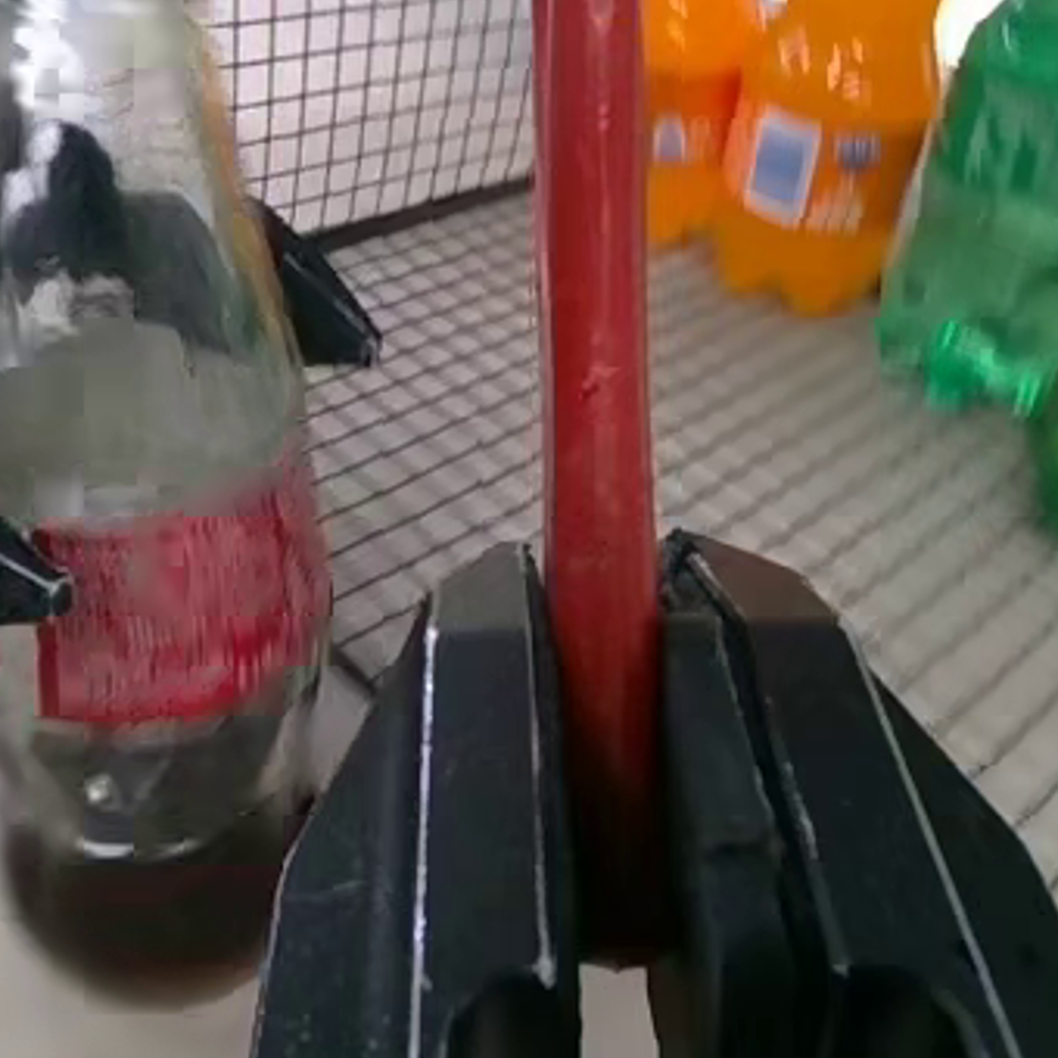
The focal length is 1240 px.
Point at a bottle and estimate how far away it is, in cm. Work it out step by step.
Location: (838, 101)
Edges: (776, 17), (938, 60)
Size in pixels = √((938 − 776)² + (60 − 17)²) = 168 px
Actual size ≈ 4.9 cm
Distance = focal length × actual size ÷ size in pixels = 1240 × 4.9 ÷ 168 = 36.2 cm
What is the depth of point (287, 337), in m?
0.17
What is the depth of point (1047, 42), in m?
0.32
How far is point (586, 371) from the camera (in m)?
0.08
